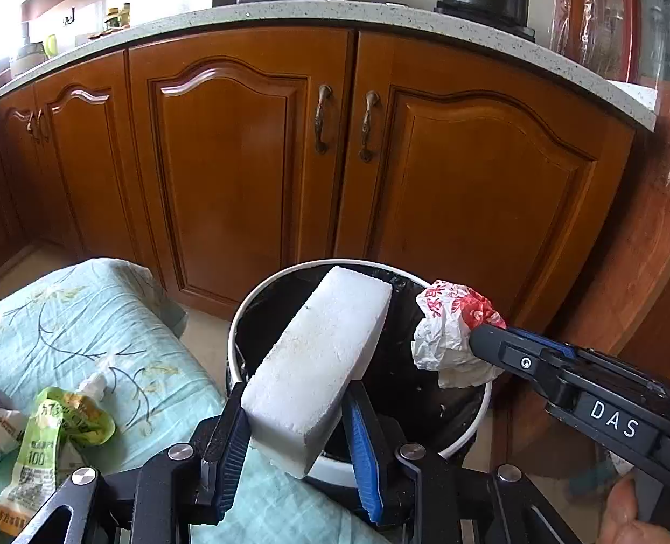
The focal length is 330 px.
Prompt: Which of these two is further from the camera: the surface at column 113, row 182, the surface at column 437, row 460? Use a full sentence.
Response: For the surface at column 113, row 182 versus the surface at column 437, row 460, the deeper object is the surface at column 113, row 182.

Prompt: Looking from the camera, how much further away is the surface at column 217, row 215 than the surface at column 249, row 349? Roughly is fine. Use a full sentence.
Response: The depth of the surface at column 217, row 215 exceeds that of the surface at column 249, row 349 by 16 inches.

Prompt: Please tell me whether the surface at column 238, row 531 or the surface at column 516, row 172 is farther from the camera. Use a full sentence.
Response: Of the surface at column 238, row 531 and the surface at column 516, row 172, the more distant from the viewpoint is the surface at column 516, row 172.

